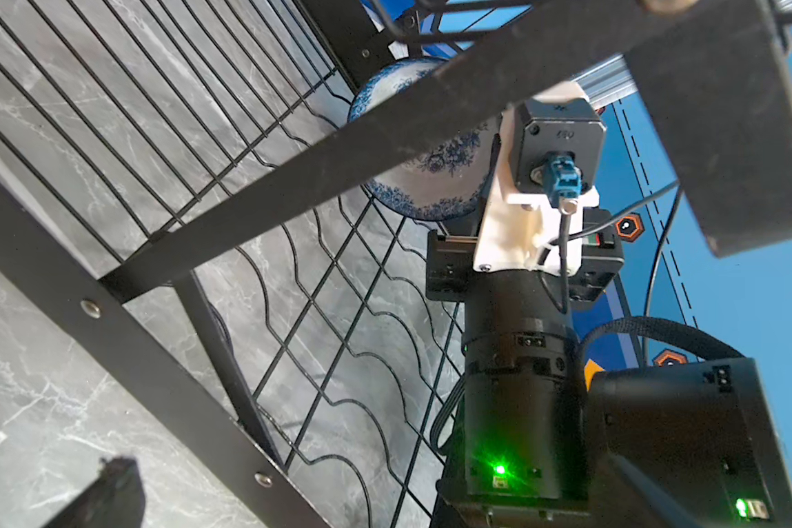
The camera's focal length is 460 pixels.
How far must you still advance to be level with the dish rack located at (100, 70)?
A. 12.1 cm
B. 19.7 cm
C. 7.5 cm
B
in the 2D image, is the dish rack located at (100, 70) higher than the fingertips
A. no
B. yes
B
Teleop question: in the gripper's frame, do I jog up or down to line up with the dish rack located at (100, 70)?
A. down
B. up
B
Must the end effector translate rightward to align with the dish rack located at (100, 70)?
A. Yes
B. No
B
